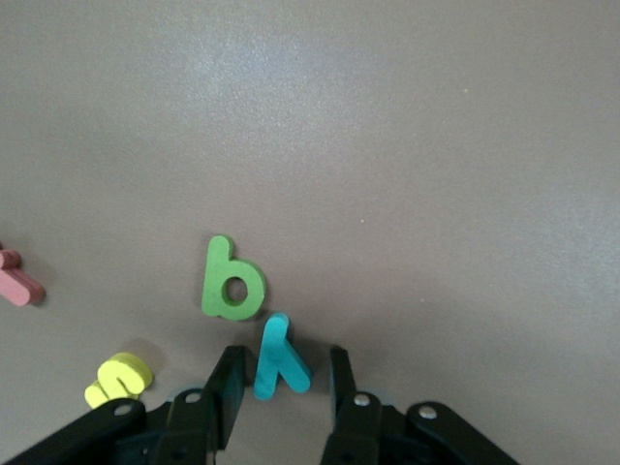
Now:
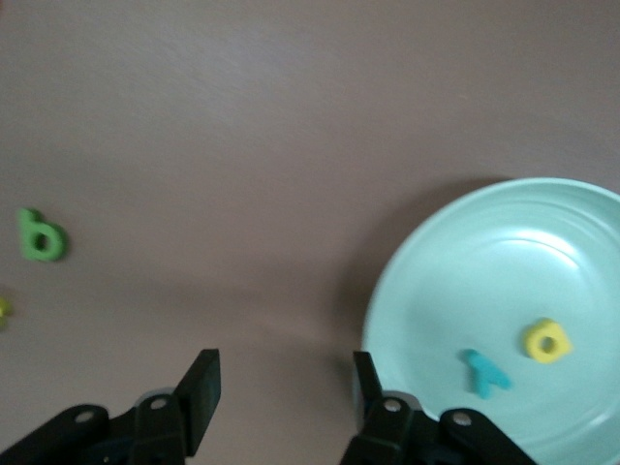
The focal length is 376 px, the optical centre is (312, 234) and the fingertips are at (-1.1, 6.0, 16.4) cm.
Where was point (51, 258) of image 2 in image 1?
[243, 316]
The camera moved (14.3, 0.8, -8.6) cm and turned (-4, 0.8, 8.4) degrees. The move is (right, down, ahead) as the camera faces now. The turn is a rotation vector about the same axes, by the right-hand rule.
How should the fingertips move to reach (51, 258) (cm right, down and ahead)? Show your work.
Same point in image 1: (243, 316)
Lens distortion: small
Corrected for the turn = (243, 316) rotated by (4, -0.8, -8.4) degrees = (249, 299)
Shift in x = 249 - 51 = 198 px
Pixels from centre = 249 - 312 = -63 px
Depth = (focal length × move right - pixels from centre × move ahead) / shift = (376 × 14.3 - (-63) × (-8.6)) / 198 = (5376.8 - 541.8) / 198 = 4835 / 198 = 24.4 cm
Right of the camera ≈ -17.1 cm
Down from the camera ≈ 1.6 cm
Offset = (right, down, depth) - fingertips = (-17.1, 1.6, 24.4) - (-1.1, 6.0, 16.4) = (-16.0, -4.4, 8.0) cm
Is that point where the fingertips would close? no
